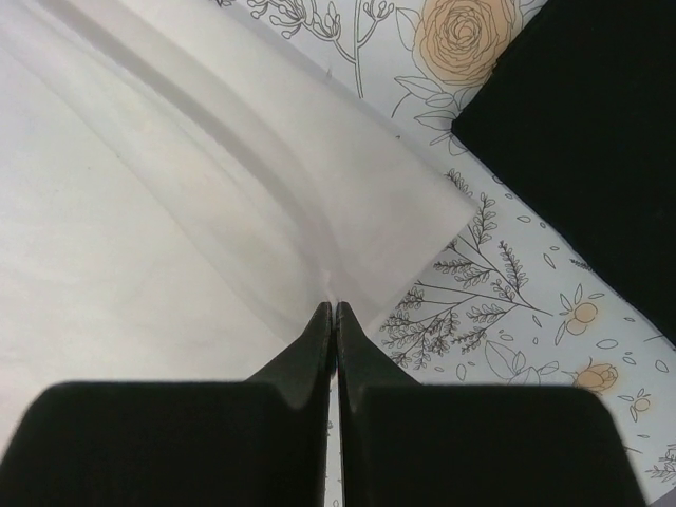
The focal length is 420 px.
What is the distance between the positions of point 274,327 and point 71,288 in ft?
0.343

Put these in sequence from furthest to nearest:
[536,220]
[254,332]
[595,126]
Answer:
1. [254,332]
2. [536,220]
3. [595,126]

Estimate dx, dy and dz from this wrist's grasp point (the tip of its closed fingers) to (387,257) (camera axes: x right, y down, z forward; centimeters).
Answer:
(2.3, -2.0, 3.9)

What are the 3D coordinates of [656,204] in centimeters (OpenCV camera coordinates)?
(12.9, -2.2, 16.6)

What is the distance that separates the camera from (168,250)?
197 millimetres

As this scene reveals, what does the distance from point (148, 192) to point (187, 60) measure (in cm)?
6.1

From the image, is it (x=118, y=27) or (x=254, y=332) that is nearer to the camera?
(x=118, y=27)

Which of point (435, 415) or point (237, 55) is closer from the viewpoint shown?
point (435, 415)

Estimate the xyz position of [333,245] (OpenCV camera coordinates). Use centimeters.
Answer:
(-0.2, -0.6, 18.7)

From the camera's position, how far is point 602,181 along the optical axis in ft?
0.540

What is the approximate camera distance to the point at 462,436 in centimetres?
3.1

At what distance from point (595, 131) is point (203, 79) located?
0.156 metres

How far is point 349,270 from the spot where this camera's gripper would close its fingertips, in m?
0.044

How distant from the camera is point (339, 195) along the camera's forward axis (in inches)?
7.15

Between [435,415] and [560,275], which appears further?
[560,275]

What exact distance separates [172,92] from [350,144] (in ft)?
0.248

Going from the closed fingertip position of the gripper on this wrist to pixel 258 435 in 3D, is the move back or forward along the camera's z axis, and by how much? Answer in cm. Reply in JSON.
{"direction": "back", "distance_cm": 11.5}

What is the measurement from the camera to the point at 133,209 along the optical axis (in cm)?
19.1

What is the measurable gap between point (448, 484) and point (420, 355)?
0.185m

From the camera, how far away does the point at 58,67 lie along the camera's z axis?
16.9 cm

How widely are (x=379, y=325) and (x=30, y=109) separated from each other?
0.606ft

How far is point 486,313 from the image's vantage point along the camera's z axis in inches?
7.81

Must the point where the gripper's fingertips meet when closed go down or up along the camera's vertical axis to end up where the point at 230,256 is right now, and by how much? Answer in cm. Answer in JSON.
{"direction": "up", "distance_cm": 2.0}

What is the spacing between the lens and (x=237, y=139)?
0.570ft

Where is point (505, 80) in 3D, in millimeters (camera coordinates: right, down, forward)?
(63, -67, 156)

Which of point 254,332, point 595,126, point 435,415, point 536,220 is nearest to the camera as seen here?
point 435,415

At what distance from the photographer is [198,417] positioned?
0.032m
